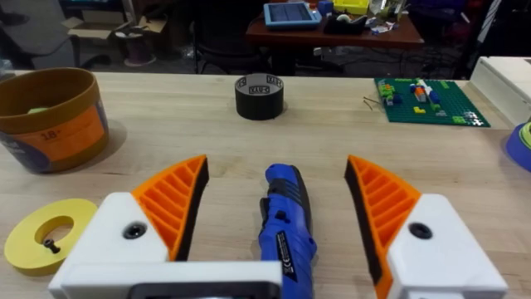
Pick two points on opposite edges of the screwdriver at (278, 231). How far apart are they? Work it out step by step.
Actual size ≈ 5.3 cm
Edge pixels: (260, 231), (311, 231)
Apparent size = 311 − 260 = 51 px
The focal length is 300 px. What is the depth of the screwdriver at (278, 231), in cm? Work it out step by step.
Distance from the camera = focal length × actual size / apparent size = 300 × 5.3 / 51 = 31.2 cm
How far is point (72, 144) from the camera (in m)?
0.405
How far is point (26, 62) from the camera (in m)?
1.322
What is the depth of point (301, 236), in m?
0.294
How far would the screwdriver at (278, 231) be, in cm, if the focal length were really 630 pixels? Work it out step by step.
Distance from the camera = focal length × actual size / apparent size = 630 × 5.3 / 51 = 65.5 cm
